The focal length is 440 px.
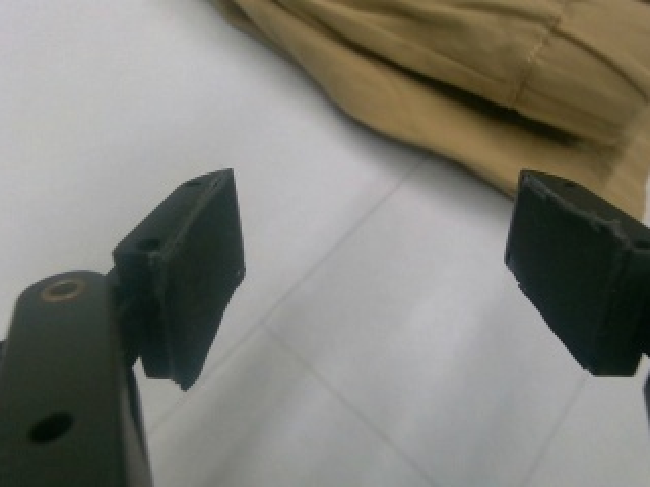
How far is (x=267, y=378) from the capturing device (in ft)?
0.45

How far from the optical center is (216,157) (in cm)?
17.2

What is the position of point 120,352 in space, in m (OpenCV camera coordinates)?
(-0.029, 0.016, 0.064)

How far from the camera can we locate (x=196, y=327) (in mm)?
87

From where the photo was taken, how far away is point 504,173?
168 mm

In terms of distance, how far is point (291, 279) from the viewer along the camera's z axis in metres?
0.15

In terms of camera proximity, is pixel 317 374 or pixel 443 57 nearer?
pixel 317 374

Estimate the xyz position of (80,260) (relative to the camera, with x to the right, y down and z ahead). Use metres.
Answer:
(-0.082, 0.006, 0.152)

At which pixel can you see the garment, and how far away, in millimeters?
[482,70], 166 millimeters

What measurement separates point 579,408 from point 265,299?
0.11m

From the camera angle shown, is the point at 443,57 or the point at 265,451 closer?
the point at 265,451

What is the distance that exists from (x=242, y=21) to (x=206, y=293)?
159 millimetres

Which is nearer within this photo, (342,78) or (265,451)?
(265,451)

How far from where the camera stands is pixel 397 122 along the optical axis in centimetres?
17.5

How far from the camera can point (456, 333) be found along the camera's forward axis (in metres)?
0.15

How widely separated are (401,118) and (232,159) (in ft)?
0.22

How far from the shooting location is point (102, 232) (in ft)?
0.51

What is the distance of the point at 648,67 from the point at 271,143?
0.458 feet
